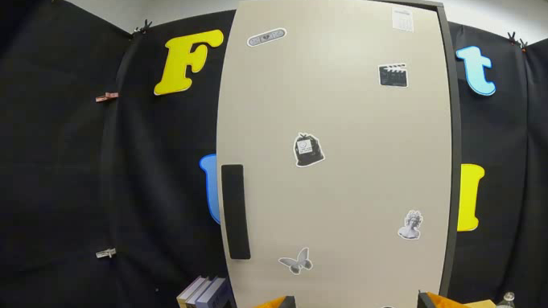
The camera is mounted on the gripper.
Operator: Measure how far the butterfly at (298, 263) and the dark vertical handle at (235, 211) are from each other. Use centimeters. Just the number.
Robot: 13
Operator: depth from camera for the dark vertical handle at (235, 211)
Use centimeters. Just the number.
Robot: 36
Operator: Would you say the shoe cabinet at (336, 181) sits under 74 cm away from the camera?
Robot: Yes.
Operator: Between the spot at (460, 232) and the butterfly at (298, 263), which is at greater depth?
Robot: spot at (460, 232)
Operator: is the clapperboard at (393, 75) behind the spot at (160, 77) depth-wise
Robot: No.
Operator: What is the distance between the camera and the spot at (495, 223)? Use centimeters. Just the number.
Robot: 76
